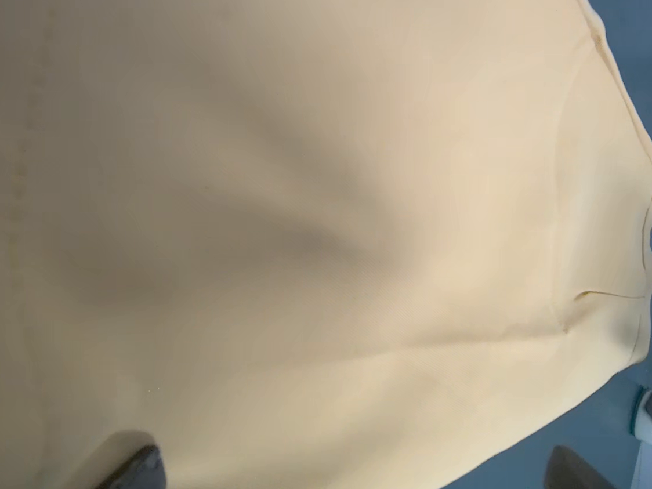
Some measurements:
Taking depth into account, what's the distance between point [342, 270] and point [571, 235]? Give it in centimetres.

17.1 centimetres.

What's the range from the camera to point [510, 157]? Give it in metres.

0.169 metres.

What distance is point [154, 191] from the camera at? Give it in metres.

0.086 metres.

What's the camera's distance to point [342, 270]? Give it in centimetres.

12.4 centimetres.

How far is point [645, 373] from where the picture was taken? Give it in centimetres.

45.3 centimetres.

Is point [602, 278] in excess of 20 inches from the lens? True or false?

False.

